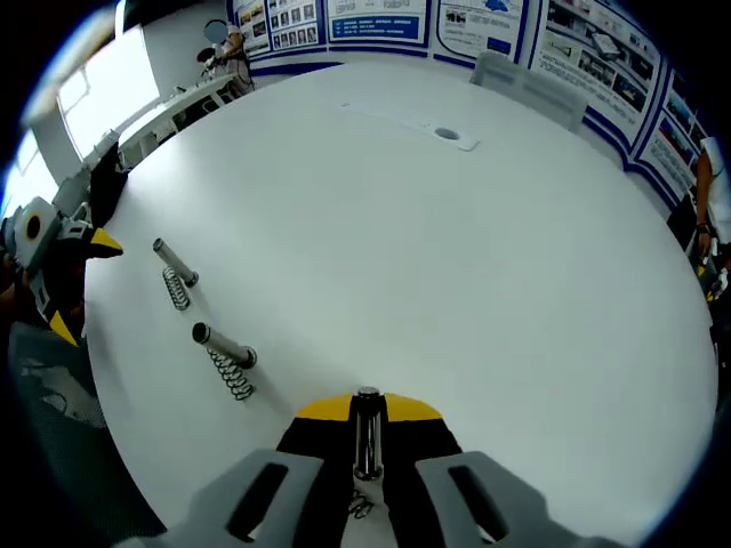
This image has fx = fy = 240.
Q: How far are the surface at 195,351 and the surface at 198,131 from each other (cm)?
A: Roughly 57.0 centimeters
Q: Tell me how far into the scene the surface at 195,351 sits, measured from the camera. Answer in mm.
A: Roughly 152 millimeters
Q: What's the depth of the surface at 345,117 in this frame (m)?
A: Roughly 0.345 meters
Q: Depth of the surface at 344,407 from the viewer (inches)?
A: Roughly 3.7 inches
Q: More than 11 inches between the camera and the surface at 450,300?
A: No
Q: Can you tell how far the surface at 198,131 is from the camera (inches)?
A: Roughly 15.6 inches
